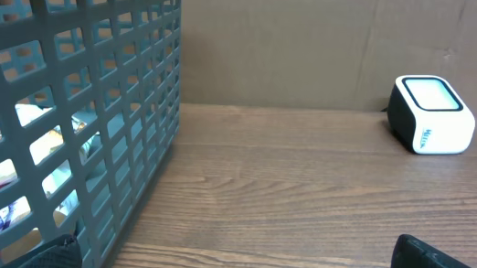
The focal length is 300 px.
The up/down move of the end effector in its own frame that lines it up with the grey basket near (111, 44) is 46 millimetres up.
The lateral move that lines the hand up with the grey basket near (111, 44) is 80 millimetres to the left.
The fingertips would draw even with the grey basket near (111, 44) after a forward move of 136 millimetres.
